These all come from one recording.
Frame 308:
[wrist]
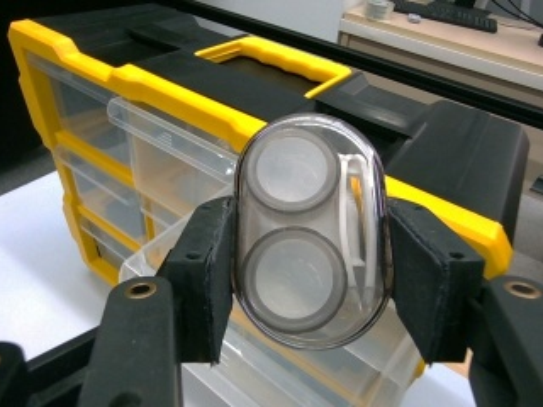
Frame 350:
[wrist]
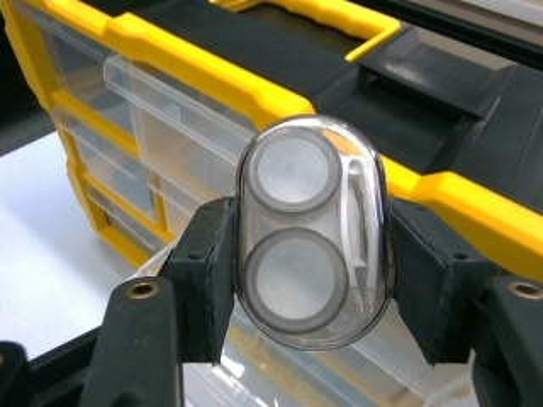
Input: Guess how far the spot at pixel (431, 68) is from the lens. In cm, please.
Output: 20.8 centimetres
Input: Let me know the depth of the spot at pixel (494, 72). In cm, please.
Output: 21.9 centimetres
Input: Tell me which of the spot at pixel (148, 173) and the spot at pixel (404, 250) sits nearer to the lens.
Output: the spot at pixel (404, 250)
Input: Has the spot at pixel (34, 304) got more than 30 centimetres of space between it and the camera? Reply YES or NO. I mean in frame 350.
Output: YES
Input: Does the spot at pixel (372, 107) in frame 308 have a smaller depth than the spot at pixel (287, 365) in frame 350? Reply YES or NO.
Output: YES
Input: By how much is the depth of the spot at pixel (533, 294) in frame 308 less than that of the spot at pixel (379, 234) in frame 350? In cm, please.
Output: 2.6 centimetres
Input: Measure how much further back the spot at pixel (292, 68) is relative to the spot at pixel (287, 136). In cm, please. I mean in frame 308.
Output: 21.5 centimetres
